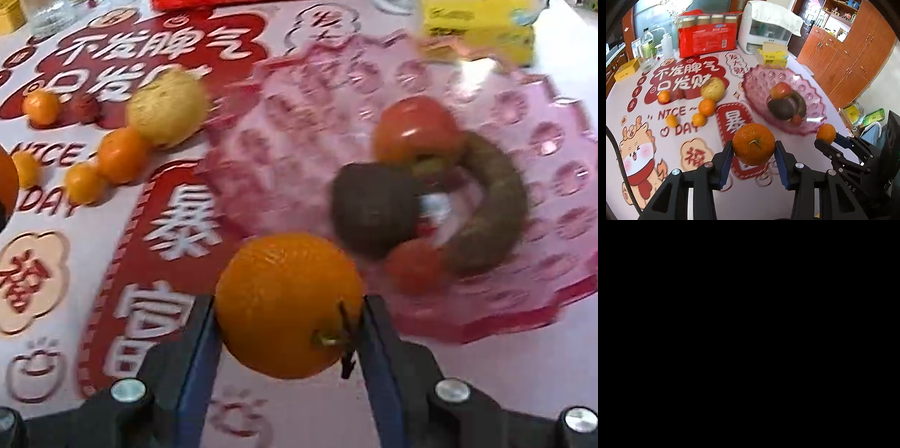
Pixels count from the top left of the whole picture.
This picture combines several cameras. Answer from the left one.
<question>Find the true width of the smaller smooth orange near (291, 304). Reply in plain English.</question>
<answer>The real-world width of the smaller smooth orange near (291, 304) is close to 1.3 inches.</answer>
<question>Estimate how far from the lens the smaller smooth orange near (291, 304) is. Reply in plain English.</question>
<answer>The z-distance from the camera to the smaller smooth orange near (291, 304) is 3.9 inches.</answer>
